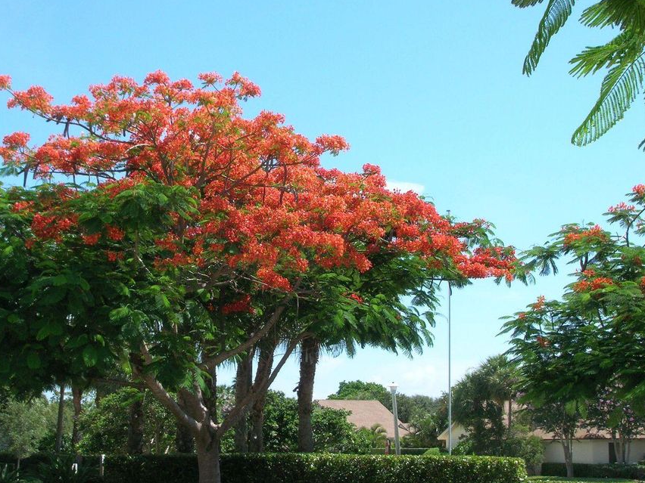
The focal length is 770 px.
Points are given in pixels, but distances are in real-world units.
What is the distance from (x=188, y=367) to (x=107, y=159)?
13.2ft

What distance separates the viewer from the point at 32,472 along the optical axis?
76.2 feet

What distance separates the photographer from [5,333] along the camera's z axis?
39.4 feet

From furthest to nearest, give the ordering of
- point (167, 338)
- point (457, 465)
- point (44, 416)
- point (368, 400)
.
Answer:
point (368, 400)
point (44, 416)
point (457, 465)
point (167, 338)

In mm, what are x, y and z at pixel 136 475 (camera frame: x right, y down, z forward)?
(-5724, 7205, 23447)

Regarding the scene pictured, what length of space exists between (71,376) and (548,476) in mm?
37037

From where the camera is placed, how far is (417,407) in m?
71.6

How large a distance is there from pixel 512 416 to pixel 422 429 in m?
5.85

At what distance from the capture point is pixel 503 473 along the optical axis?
2098 cm

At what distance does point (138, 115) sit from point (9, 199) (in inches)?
108

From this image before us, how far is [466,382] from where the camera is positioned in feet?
140

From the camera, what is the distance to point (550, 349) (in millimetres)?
14343

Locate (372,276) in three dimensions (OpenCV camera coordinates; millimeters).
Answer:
(1079, 748, 16480)

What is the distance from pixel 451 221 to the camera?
1787 centimetres

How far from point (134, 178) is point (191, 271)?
2.27 m

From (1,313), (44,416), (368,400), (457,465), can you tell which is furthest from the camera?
(368,400)

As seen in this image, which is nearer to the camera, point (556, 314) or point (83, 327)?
point (83, 327)

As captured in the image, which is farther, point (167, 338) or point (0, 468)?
point (0, 468)

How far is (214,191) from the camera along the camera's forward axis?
1455 cm

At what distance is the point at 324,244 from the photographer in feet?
43.9

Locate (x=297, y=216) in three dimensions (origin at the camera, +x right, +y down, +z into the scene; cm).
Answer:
(-43, -44, 1339)

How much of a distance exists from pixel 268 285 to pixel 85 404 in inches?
1316

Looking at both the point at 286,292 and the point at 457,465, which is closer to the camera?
the point at 286,292
